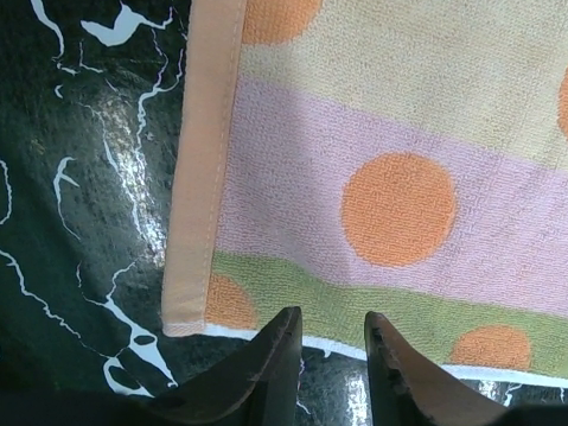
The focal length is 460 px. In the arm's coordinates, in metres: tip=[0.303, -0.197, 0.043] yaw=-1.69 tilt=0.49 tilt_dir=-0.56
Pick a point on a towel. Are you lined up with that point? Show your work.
Towel: pixel (467, 156)
Spot straight below the gripper: (315, 280)
Offset right in the picture ≈ 0.056 m
Offset up in the picture ≈ 0.045 m
Picture right, in the arm's axes = (cos(yaw), sin(yaw)) = (cos(-1.69), sin(-1.69)) = (-0.119, -0.993)
Picture up, in the arm's axes = (-sin(yaw), cos(yaw)) = (0.993, -0.119)
Move = offset right × picture right + offset up × picture up = 0.056 × (-0.119, -0.993) + 0.045 × (0.993, -0.119) = (0.038, -0.061) m
Goal = tip + move = (0.303, -0.197) + (0.038, -0.061) = (0.341, -0.258) m
Length of the move = √(0.038² + (-0.061)²) = 0.072 m
Lined up (within 0.02 m)? 0.072 ≥ 0.02, so no
